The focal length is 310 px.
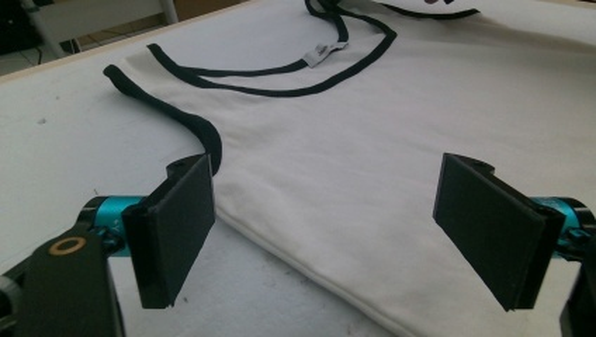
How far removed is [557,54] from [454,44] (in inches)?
3.39

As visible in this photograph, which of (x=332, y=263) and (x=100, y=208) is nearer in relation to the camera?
(x=100, y=208)

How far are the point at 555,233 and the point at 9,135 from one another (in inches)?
11.49

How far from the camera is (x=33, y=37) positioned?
4.643 feet

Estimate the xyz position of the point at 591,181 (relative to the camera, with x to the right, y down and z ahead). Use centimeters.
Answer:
(15.8, 0.7, 16.3)

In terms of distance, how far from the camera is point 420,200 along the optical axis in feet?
0.513

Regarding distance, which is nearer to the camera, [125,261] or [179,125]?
[125,261]

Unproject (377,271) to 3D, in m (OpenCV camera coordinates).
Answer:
(0.033, 0.044, 0.129)

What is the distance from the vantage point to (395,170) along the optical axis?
173 millimetres

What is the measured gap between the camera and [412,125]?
203mm

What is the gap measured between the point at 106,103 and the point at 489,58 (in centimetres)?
32.7

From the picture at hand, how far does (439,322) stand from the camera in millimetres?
113

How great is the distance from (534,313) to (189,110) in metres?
0.224

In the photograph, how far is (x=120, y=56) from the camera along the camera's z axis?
297 millimetres

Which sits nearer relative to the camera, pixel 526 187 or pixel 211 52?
pixel 526 187

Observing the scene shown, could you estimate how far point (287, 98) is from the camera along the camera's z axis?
232mm

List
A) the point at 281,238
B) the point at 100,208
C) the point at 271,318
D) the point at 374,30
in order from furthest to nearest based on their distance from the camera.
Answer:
1. the point at 374,30
2. the point at 281,238
3. the point at 271,318
4. the point at 100,208

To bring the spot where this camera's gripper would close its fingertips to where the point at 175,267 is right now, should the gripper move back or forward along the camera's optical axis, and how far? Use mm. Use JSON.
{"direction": "back", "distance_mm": 39}

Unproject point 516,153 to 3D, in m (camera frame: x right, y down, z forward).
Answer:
(0.130, -0.009, 0.181)

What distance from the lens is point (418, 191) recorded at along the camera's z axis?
16.1 cm

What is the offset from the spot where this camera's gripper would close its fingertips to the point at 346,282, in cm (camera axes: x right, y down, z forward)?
(1.0, 4.0, 1.2)

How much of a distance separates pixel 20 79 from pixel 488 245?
364 mm

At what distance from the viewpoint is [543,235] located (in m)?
0.064

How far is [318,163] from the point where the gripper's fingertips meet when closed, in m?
0.065

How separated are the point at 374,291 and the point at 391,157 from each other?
84 mm

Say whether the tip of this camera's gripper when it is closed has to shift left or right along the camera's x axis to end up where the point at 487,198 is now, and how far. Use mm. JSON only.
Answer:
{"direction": "right", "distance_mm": 39}

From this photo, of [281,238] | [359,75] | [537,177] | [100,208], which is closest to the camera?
[100,208]
